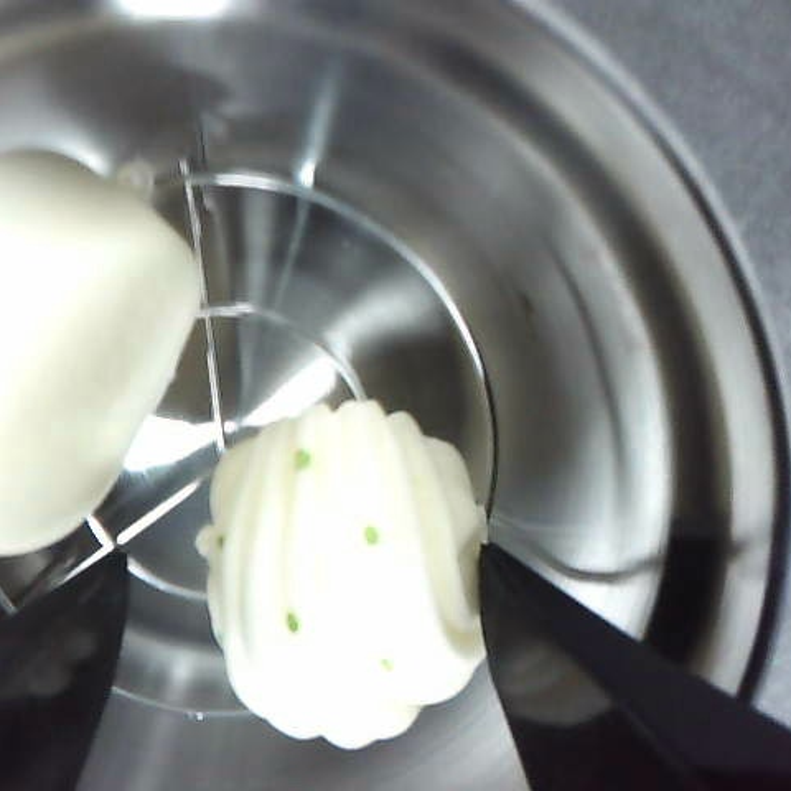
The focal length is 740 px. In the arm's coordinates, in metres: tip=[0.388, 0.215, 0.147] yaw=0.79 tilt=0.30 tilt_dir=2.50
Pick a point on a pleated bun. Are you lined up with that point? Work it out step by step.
Pleated bun: pixel (348, 577)
Where the gripper would land: (307, 571)
Gap right in the image: about 0.006 m
Gap up in the image: about 0.001 m
Image right, in the arm's axes = (cos(yaw), sin(yaw)) = (cos(0.79), sin(0.79)) = (0.704, 0.710)
Image up, in the arm's axes = (-sin(yaw), cos(yaw)) = (-0.710, 0.704)
Move = gap right * image right + gap up * image up = 0.006 * (0.704, 0.710) + 0.001 * (-0.710, 0.704) = (0.004, 0.005) m
New position = tip + move = (0.388, 0.215) + (0.004, 0.005) = (0.392, 0.220) m
Distance to move = sqrt(0.004^2 + 0.005^2) = 0.006 m
Lined up (within 0.02 m)? 0.006 < 0.02, so yes
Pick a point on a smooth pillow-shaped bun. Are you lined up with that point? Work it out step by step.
Smooth pillow-shaped bun: pixel (9, 346)
Where the gripper would land: (307, 571)
Gap right in the image: about -0.042 m
Gap up in the image: about 0.037 m
Image right, in the arm's axes = (cos(yaw), sin(yaw)) = (cos(0.79), sin(0.79)) = (0.704, 0.710)
Image up, in the arm's axes = (-sin(yaw), cos(yaw)) = (-0.710, 0.704)
Move = gap right * image right + gap up * image up = -0.042 * (0.704, 0.710) + 0.037 * (-0.710, 0.704) = (-0.056, -0.004) m
New position = tip + move = (0.388, 0.215) + (-0.056, -0.004) = (0.332, 0.211) m
Distance to move = sqrt((-0.056)^2 + (-0.004)^2) = 0.056 m
Lined up (within 0.02 m)? 0.056 >= 0.02, so no
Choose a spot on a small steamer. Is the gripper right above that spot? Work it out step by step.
Small steamer: pixel (618, 330)
Where the gripper would land: (307, 571)
Gap right in the image: about 0.068 m
Gap up in the image: about 0.042 m
Image right, in the arm's axes = (cos(yaw), sin(yaw)) = (cos(0.79), sin(0.79)) = (0.704, 0.710)
Image up, in the arm's axes = (-sin(yaw), cos(yaw)) = (-0.710, 0.704)
Move = gap right * image right + gap up * image up = 0.068 * (0.704, 0.710) + 0.042 * (-0.710, 0.704) = (0.018, 0.078) m
New position = tip + move = (0.388, 0.215) + (0.018, 0.078) = (0.406, 0.293) m
Distance to move = sqrt(0.018^2 + 0.078^2) = 0.080 m
Lined up (within 0.02 m)? 0.080 >= 0.02, so no
